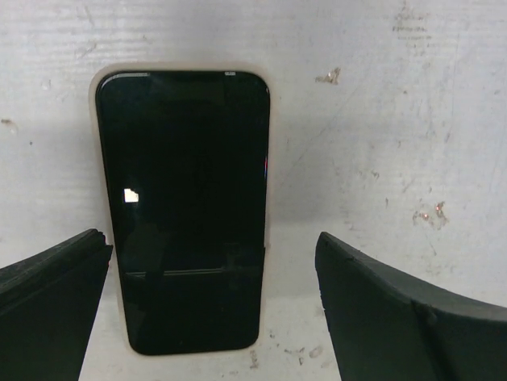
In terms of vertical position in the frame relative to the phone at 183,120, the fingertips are further down.
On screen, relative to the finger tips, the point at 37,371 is lower.
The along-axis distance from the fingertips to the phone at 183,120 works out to 3.2 cm.
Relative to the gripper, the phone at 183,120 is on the left.
